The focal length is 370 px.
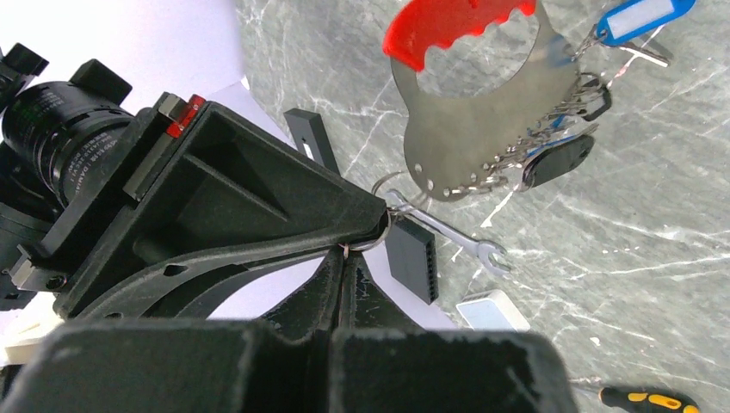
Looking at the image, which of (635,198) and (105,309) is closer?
(105,309)

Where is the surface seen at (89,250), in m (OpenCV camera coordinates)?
(-0.111, 0.017, 0.149)

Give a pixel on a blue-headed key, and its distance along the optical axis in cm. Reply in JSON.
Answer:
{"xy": [645, 20], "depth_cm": 22.5}

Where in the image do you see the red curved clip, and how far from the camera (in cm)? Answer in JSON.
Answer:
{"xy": [448, 27], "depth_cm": 17.0}

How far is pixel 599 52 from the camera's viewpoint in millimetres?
263

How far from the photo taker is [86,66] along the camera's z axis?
0.212m

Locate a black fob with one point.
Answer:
(560, 159)

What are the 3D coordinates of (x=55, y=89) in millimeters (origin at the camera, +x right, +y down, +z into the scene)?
(-164, -63, 195)

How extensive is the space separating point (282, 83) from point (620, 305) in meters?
0.630

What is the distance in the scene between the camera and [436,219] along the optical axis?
1.771 ft

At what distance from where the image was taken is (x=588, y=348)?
438 mm

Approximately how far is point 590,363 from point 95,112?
54.3 cm

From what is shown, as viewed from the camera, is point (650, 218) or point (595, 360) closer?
point (650, 218)

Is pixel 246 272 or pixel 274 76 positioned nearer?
pixel 246 272

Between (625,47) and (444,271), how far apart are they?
0.421 metres

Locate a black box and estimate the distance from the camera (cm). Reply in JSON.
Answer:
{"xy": [411, 263], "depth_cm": 62.6}

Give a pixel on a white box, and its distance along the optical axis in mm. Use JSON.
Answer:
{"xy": [491, 310], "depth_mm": 514}

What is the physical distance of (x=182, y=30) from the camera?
717mm

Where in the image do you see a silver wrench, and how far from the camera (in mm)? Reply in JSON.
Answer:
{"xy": [466, 242], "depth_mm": 507}

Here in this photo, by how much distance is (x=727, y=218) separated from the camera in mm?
257

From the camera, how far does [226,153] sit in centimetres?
15.7

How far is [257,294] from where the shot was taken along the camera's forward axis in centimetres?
66.5

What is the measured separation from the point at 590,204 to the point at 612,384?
25.3cm
